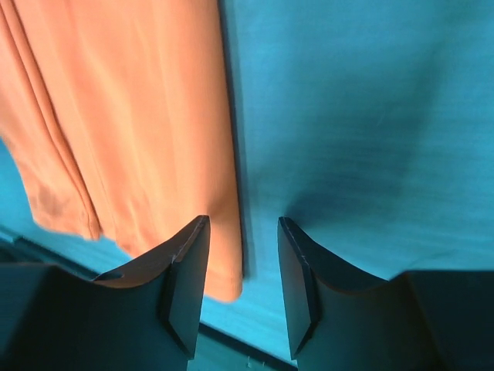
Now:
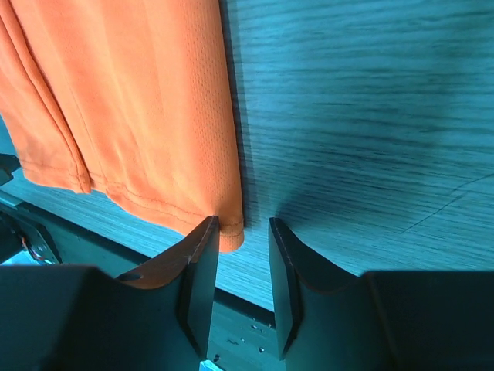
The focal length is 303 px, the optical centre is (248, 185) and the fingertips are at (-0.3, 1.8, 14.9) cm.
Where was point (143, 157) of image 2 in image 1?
[153, 215]
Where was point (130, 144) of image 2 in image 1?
[143, 204]
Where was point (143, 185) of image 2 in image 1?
[152, 238]
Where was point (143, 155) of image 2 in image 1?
[154, 213]
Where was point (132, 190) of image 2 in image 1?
[141, 241]
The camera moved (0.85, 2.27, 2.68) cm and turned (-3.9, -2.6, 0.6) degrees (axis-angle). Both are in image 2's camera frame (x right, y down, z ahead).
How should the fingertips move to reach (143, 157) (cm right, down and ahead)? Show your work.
Same point in image 1: (153, 215)
Lens distortion: small
Corrected for the turn = (153, 215) rotated by (3.9, 2.6, -0.6) degrees = (168, 195)
Shift in y = 195 - 157 = 38 px
Pixels from centre = 195 - 185 = 10 px
Depth = (focal length * move down - pixels from centre * move ahead) / shift = (303 * 2.27 - 10 * 2.68) / 38 = (687.81 - 26.8) / 38 = 661.01 / 38 = 17.4 cm
Right of the camera = (x - centre x) * depth / focal length = (143 - 248) * 17.4 / 303 = -6.0 cm
Down from the camera = (y - centre y) * depth / focal length = (157 - 185) * 17.4 / 303 = -1.6 cm
Offset = (right, down, depth) - fingertips = (-6.0, -1.6, 17.4) - (-0.3, 1.8, 14.9) = (-5.7, -3.4, 2.5) cm
Between the fingers? no
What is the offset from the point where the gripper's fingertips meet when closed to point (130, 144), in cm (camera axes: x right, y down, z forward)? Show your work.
Same point in image 1: (143, 204)
Lens distortion: small
Corrected for the turn = (143, 204) rotated by (3.9, 2.6, -0.6) degrees = (158, 184)
Shift in y = 184 - 144 = 40 px
Pixels from centre = 184 - 185 = -1 px
Depth = (focal length * move down - pixels from centre * move ahead) / shift = (303 * 2.27 - (-1) * 2.68) / 40 = (687.81 - (-2.68)) / 40 = 690.49 / 40 = 17.3 cm
Right of the camera = (x - centre x) * depth / focal length = (130 - 248) * 17.3 / 303 = -6.7 cm
Down from the camera = (y - centre y) * depth / focal length = (144 - 185) * 17.3 / 303 = -2.3 cm
Offset = (right, down, depth) - fingertips = (-6.7, -2.3, 17.3) - (-0.3, 1.8, 14.9) = (-6.4, -4.1, 2.4) cm
Between the fingers? no
